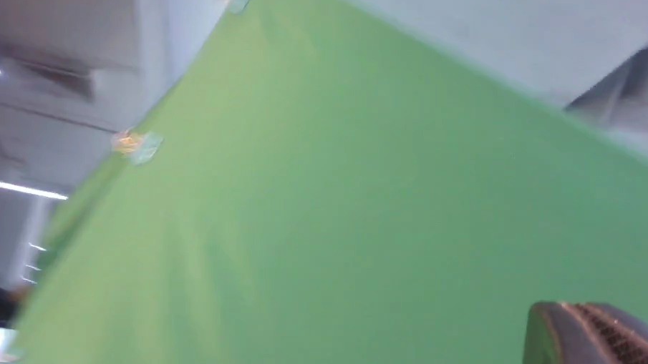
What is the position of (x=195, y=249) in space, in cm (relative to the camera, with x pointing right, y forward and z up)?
(-13.7, 69.5, -7.3)

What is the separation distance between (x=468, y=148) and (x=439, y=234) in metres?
0.12

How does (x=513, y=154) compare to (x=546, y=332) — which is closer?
(x=546, y=332)

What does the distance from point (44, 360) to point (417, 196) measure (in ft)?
1.41

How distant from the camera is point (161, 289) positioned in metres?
0.68

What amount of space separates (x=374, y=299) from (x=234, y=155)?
22.5 centimetres

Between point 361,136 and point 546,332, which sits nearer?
point 546,332

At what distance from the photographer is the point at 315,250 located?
0.71 m

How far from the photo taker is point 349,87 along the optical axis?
78.2 centimetres

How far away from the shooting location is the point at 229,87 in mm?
773

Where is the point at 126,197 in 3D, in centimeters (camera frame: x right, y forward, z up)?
(-21.8, 71.9, -1.7)

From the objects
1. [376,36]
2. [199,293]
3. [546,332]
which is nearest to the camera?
[546,332]

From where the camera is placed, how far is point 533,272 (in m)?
0.75

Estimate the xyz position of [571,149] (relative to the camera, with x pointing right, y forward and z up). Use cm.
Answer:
(31.0, 80.8, 4.1)

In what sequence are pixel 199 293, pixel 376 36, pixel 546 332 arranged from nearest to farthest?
pixel 546 332 < pixel 199 293 < pixel 376 36

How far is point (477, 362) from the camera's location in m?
0.70

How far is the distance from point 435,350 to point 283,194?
23.9cm

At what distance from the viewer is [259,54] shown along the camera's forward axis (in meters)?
0.79

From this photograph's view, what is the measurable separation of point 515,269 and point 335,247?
21.2 centimetres

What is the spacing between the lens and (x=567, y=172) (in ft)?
2.61

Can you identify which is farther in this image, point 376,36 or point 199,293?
point 376,36

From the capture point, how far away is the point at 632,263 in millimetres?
774

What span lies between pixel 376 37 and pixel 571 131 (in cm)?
27.3
